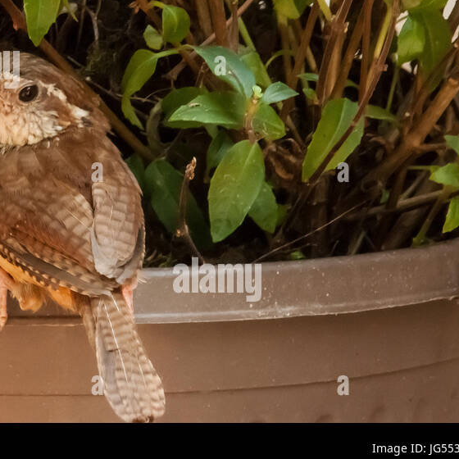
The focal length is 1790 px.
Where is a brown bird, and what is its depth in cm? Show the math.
Location: (61, 217)
Opposite edges: (7, 73), (138, 421)
Apparent size = sqrt((138 - 7)**2 + (421 - 73)**2) = 372 px
Actual size ~ 13.1 cm
Depth = focal length * actual size / apparent size = 1790 * 13.1 / 372 = 63.0 cm
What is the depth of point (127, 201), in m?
0.630
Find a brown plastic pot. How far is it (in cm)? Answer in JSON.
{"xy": [43, 356], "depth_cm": 62.9}
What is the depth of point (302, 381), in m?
0.641
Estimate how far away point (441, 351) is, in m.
0.672
